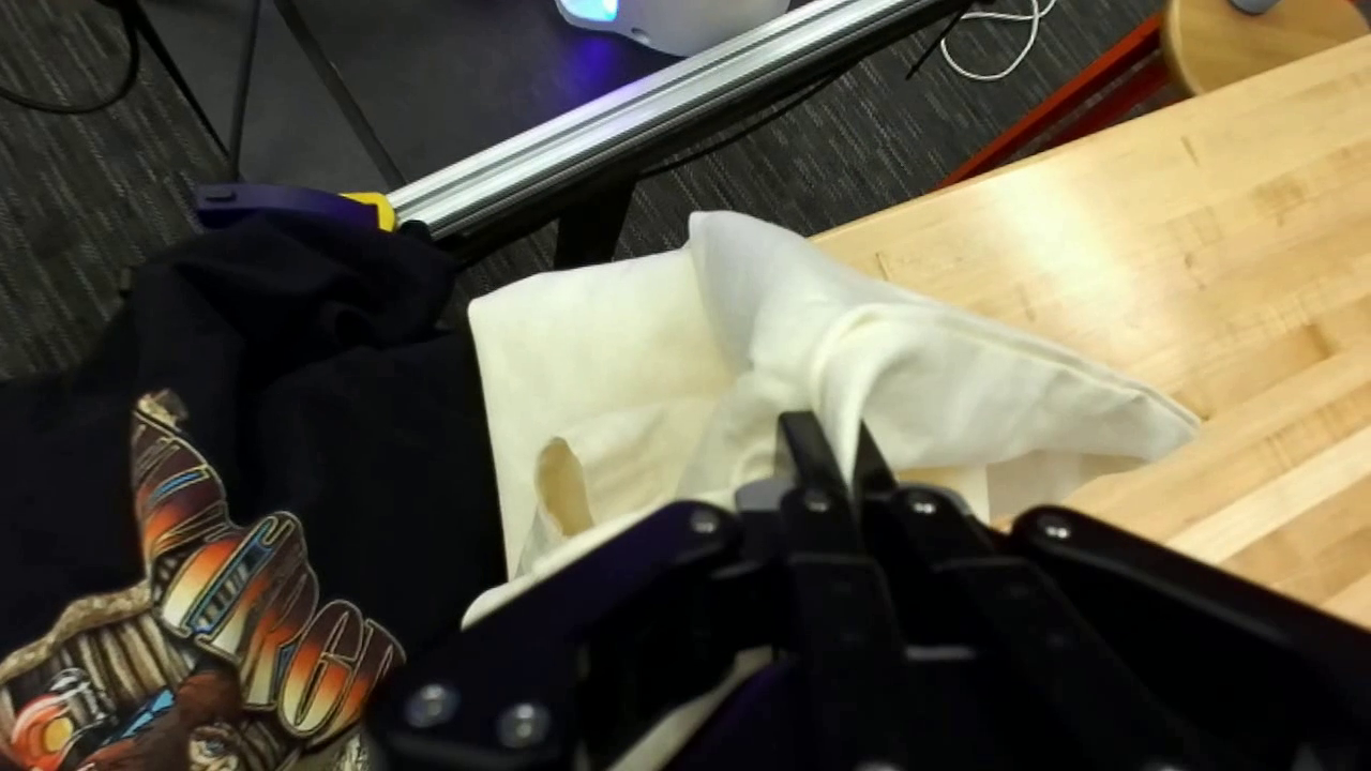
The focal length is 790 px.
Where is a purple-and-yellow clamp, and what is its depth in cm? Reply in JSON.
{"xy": [269, 202], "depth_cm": 35.3}
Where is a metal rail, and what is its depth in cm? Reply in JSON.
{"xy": [643, 114], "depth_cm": 44.8}
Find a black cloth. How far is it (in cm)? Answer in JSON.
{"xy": [395, 470], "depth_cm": 31.8}
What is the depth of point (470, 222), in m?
0.420
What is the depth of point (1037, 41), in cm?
164.3
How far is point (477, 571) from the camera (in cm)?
33.2
